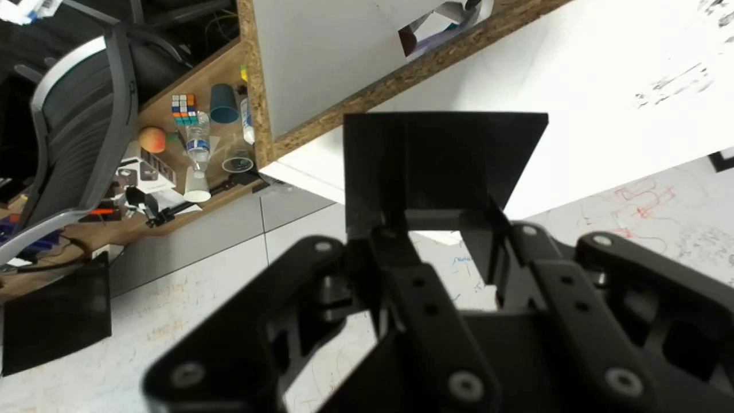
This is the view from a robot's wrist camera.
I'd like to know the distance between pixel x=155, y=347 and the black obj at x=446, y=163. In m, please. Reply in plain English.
Around 2.10 m.
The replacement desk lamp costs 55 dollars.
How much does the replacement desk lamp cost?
The replacement desk lamp costs 55 dollars.
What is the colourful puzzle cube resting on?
A wooden surface
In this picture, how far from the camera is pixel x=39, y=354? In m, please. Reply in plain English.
About 1.82 m from the camera.
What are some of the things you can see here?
Chair, puzzle cube, bottle, cups, round orange fruit, whiteboards
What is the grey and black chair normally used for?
It is normally used for sitting on.
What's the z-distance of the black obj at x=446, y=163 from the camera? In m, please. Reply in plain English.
0.15 m, roughly.
